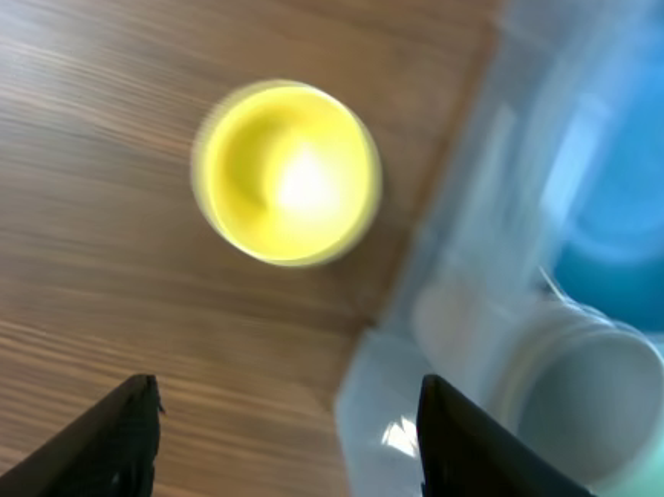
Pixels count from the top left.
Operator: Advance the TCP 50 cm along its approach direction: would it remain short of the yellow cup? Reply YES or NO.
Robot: NO
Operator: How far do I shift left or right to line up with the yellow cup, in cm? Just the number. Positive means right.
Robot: -0.4
